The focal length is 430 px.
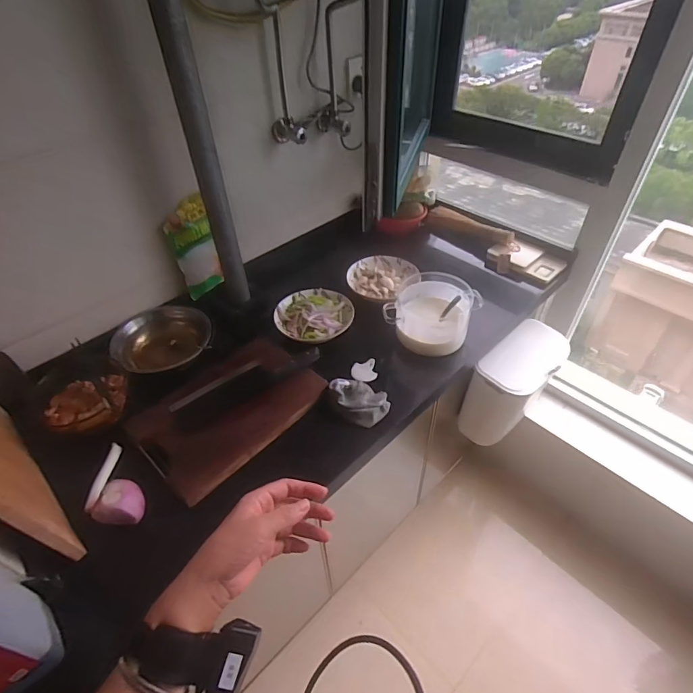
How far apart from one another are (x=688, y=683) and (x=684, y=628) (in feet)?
0.597

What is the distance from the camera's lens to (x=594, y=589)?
1519 millimetres

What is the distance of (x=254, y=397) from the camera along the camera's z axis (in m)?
0.825

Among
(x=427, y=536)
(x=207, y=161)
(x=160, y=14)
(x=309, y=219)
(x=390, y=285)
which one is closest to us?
(x=160, y=14)

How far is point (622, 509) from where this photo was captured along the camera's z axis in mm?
1370

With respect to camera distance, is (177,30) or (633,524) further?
(633,524)

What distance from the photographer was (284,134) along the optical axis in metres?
1.023

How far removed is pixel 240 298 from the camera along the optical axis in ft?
3.194

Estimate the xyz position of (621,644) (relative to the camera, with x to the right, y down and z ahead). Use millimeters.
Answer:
(940, 1018, 1469)

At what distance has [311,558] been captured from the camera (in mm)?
1186

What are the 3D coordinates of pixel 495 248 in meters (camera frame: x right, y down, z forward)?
(0.401, -0.265, 1.159)

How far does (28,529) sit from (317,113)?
100.1 centimetres

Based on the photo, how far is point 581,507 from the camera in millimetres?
1451

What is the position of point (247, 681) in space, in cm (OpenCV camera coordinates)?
(-24.4, 82.5, 106.1)

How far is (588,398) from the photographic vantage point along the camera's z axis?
4.333 ft

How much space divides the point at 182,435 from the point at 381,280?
22.61 inches

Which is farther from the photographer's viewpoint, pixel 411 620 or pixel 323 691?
pixel 411 620

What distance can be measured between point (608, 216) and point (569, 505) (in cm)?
97.7

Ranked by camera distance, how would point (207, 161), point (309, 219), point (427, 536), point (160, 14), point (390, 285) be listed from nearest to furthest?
point (160, 14)
point (207, 161)
point (390, 285)
point (309, 219)
point (427, 536)

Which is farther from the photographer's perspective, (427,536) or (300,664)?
(427,536)

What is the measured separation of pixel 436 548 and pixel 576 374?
2.839 ft

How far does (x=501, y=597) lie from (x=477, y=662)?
0.604ft

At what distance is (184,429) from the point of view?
0.755 m
